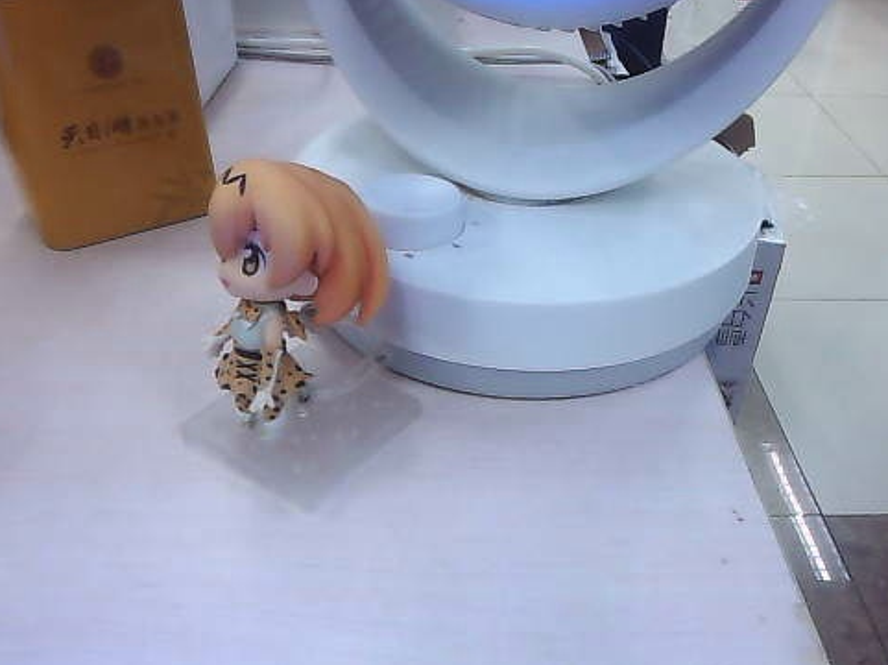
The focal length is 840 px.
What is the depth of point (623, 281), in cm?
30.3
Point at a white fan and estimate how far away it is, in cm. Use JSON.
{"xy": [567, 228], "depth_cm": 32.7}
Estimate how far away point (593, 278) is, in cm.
30.0
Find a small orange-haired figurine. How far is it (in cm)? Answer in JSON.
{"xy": [294, 235], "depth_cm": 24.9}
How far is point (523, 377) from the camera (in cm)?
31.4
